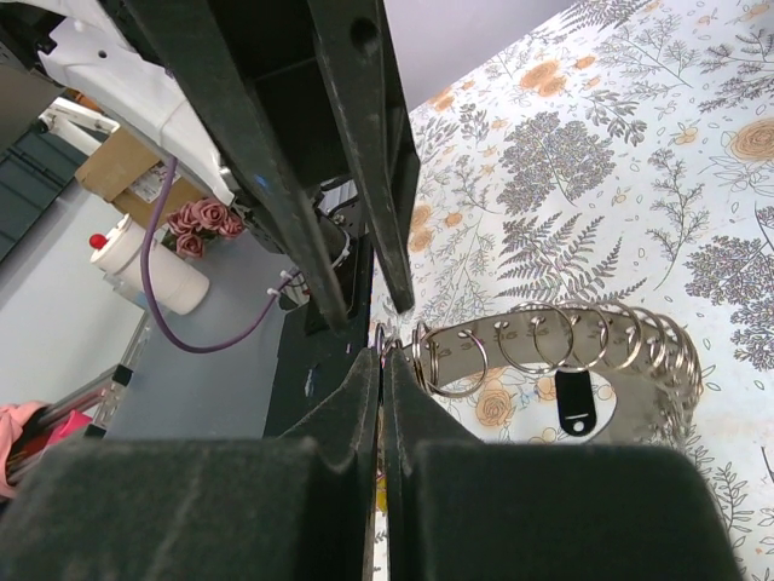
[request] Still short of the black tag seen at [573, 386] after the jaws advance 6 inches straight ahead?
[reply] No
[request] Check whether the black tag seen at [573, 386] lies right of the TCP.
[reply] Yes
